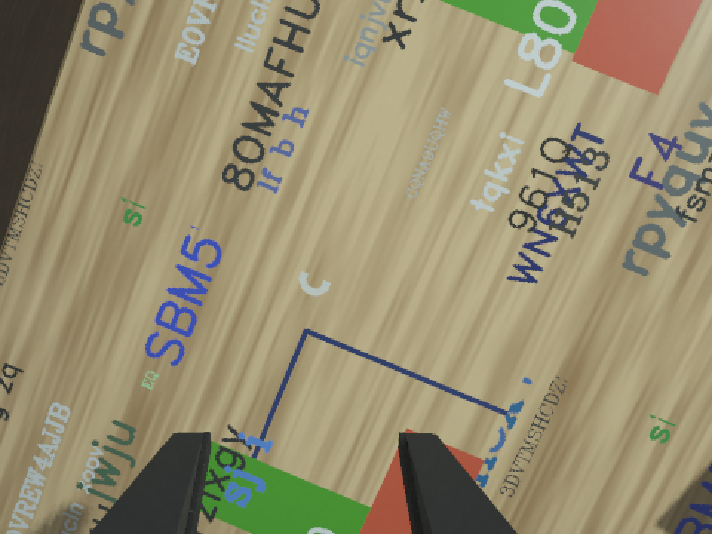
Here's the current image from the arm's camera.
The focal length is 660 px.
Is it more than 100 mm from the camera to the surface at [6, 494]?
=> Yes
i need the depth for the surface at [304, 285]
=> About 234 mm
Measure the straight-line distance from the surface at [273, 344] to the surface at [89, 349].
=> About 69 mm
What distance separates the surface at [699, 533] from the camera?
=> About 244 mm
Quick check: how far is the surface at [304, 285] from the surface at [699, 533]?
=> About 166 mm
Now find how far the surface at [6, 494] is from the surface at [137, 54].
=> About 173 mm
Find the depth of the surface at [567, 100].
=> About 225 mm
